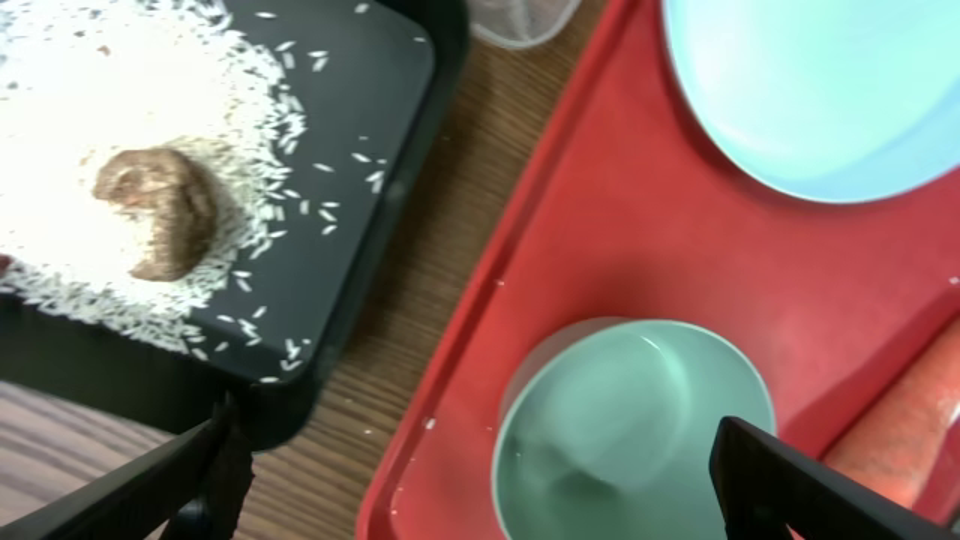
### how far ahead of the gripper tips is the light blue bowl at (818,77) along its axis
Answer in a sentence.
The gripper's remaining advance to be level with the light blue bowl at (818,77) is 16.8 centimetres.

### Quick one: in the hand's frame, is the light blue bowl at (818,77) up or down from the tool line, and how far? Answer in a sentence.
In the gripper's frame, the light blue bowl at (818,77) sits relative to its pointing line, up or down, at 5.5 centimetres up.

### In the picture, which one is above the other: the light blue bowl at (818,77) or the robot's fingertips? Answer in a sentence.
In the picture, the light blue bowl at (818,77) is above the robot's fingertips.

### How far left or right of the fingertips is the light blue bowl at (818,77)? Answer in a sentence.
The side-to-side move that centers the gripper on the light blue bowl at (818,77) is 15.6 centimetres right.

